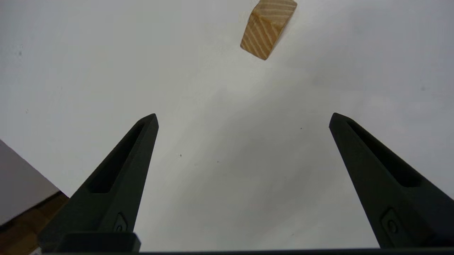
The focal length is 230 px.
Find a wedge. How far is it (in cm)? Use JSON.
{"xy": [267, 28], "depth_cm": 16.6}
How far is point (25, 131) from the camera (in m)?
0.265
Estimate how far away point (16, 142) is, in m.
0.273
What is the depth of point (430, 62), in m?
0.168
